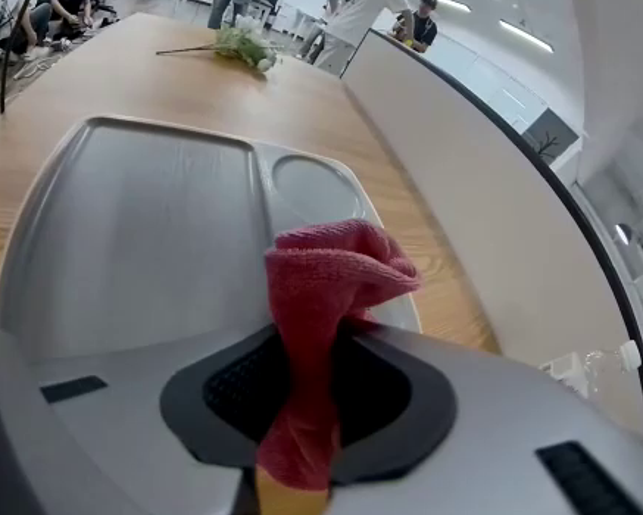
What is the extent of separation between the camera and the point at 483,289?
0.412 meters

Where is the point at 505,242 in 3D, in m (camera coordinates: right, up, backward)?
(0.360, 0.015, -0.369)

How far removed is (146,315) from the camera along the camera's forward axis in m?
0.091

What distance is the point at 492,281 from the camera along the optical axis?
0.396 m

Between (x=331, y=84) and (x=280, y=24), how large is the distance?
202.30 inches

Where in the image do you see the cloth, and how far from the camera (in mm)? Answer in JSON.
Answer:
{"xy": [325, 281], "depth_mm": 87}

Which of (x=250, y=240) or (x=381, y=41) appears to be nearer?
(x=250, y=240)

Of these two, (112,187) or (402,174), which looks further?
(402,174)

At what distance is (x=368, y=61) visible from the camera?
604mm

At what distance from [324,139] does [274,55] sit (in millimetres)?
291

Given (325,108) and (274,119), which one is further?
(325,108)

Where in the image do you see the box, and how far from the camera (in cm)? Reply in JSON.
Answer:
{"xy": [137, 225], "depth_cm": 10.3}

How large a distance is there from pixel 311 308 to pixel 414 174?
21.78 inches

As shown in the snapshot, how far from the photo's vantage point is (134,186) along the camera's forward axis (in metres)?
0.108

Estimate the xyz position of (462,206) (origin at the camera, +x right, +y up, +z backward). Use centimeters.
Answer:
(31.4, 10.1, -43.7)

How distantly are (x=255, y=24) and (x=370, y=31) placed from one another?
20.15 inches

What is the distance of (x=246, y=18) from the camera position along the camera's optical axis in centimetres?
34.6

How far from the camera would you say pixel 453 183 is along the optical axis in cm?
44.7

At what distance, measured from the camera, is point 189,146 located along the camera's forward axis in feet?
0.459
